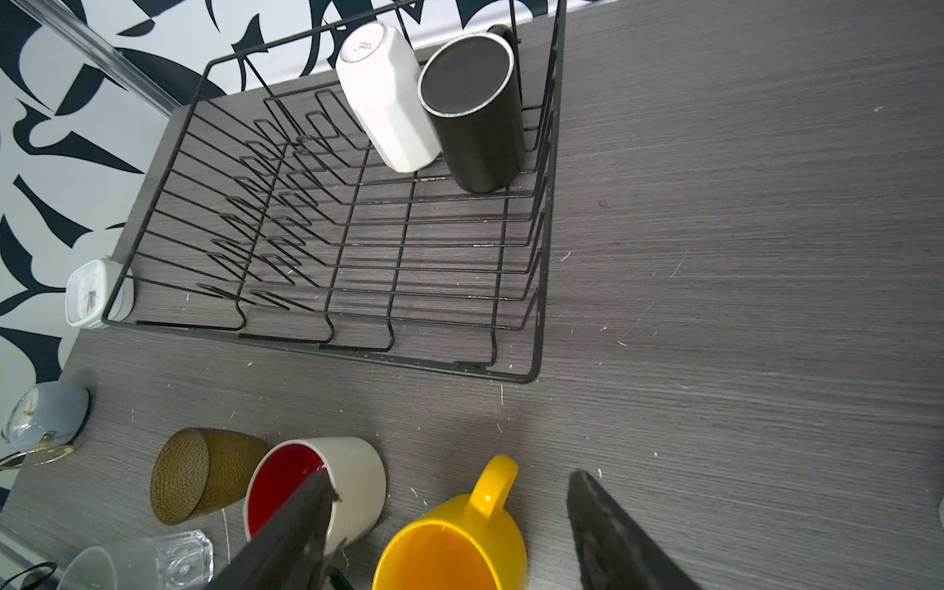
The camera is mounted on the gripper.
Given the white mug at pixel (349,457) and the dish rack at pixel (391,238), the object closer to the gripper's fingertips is the white mug.
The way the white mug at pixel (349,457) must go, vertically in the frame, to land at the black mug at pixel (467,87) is up.
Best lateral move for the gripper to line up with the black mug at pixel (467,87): right.
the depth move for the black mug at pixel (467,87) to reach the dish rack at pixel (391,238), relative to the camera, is farther
